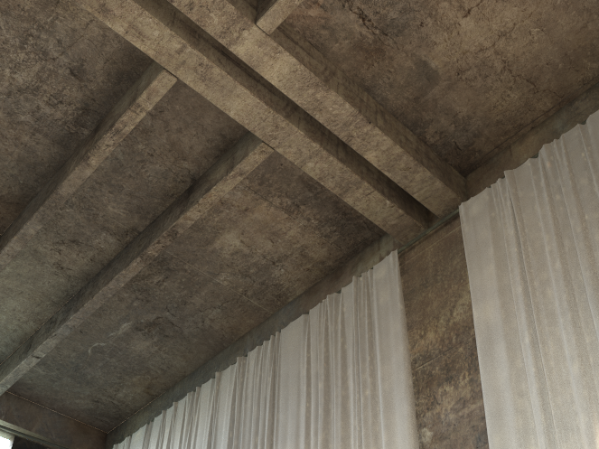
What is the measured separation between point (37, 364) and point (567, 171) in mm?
9765

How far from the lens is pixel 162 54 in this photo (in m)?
9.24

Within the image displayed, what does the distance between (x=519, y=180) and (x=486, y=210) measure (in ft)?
1.76

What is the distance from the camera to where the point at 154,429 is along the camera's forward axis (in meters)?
13.9

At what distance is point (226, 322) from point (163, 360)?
64.6 inches

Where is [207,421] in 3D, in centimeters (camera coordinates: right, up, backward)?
(-149, -313, -1253)

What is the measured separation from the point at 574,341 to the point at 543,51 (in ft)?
12.2

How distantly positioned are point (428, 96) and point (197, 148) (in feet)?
10.1

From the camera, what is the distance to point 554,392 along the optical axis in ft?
24.7

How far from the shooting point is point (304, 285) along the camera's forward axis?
12.5 meters

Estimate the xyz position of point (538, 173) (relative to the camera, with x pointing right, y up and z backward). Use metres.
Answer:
(2.85, 0.61, -9.52)

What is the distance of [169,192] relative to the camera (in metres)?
11.3

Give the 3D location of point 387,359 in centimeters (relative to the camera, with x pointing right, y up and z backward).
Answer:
(110, -168, -984)

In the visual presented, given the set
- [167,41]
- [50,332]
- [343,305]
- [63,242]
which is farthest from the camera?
[50,332]

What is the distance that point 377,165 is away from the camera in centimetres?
1016

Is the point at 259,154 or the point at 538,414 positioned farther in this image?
the point at 259,154

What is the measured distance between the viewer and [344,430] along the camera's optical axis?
9729 mm

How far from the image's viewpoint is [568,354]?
7614 millimetres

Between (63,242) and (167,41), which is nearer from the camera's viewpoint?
(167,41)

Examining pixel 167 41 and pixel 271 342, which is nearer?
pixel 167 41

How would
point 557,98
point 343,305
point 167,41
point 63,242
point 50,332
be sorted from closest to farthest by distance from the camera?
point 167,41, point 557,98, point 343,305, point 63,242, point 50,332

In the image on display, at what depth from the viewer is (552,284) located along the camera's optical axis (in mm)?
8386

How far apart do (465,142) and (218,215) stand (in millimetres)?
3612
